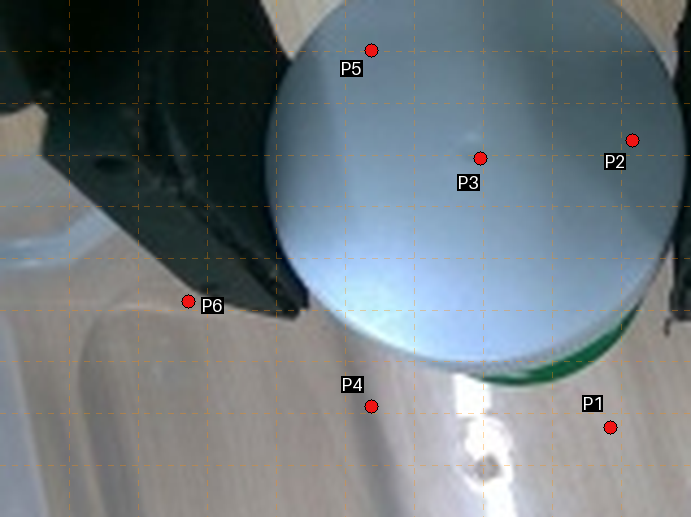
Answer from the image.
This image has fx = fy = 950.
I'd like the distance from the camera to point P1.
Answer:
About 9.4 inches.
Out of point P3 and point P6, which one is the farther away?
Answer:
Point P6.
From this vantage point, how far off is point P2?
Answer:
About 3.4 inches.
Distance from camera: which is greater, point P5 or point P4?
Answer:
Point P4.
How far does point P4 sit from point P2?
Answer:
About 7.1 inches.
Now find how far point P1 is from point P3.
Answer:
About 6.6 inches.
